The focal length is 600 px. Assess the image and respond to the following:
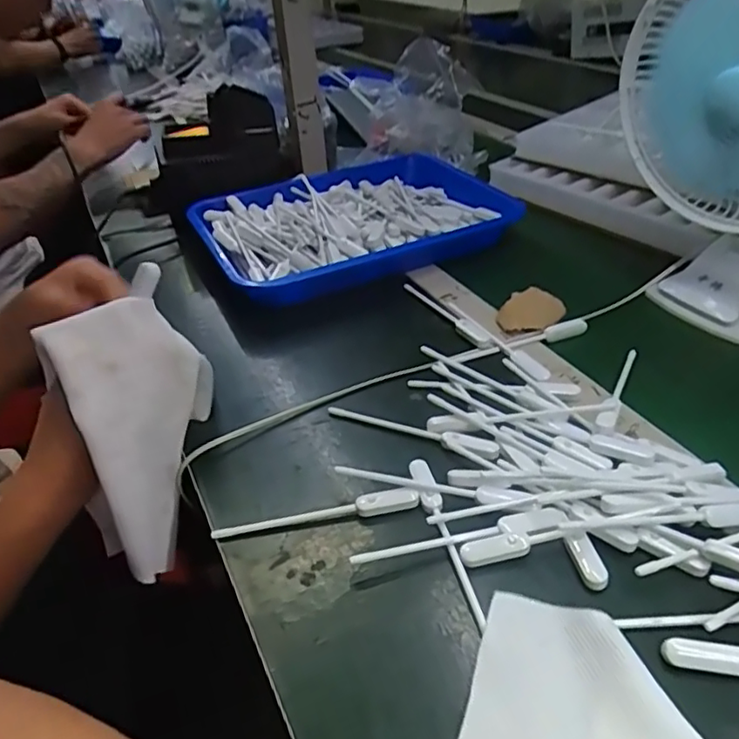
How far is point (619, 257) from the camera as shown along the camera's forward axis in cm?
81.3

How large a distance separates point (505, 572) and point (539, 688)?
74 millimetres

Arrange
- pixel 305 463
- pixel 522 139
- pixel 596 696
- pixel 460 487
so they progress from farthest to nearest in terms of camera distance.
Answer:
pixel 522 139 → pixel 305 463 → pixel 460 487 → pixel 596 696

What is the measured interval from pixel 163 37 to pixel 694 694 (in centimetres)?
193.2

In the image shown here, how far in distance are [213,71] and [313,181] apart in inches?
35.74

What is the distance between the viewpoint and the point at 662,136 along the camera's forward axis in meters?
0.537

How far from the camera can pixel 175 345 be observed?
43.8 cm

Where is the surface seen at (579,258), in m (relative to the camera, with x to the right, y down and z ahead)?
(0.287, -0.152, 0.821)

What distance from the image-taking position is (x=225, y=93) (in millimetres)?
789

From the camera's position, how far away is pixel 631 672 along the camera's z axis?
0.312 m

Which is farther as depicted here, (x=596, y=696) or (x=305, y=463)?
(x=305, y=463)

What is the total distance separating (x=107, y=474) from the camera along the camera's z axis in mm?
390

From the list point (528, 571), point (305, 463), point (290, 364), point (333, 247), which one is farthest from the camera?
point (333, 247)

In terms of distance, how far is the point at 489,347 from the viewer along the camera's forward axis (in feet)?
1.823

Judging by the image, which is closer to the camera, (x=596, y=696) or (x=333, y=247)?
(x=596, y=696)

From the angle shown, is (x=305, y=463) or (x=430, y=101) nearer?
(x=305, y=463)

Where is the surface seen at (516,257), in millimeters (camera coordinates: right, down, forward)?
(200, -153, 818)

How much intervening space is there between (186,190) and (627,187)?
598mm

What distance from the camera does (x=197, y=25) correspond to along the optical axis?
60.12 inches

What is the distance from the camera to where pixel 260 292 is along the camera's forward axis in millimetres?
611

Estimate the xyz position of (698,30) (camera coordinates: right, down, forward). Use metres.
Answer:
(0.258, -0.266, 0.471)

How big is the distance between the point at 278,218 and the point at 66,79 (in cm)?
224.1

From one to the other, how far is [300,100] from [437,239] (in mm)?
342
